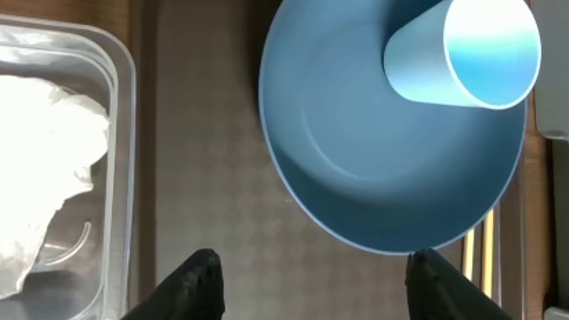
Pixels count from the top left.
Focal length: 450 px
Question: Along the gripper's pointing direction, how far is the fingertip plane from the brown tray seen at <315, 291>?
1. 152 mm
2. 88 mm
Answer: 1. 152 mm

